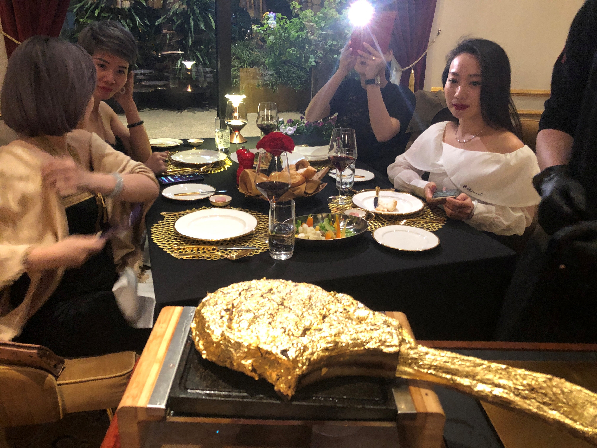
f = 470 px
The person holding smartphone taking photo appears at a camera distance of 198 cm.
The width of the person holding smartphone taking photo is 43 cm.
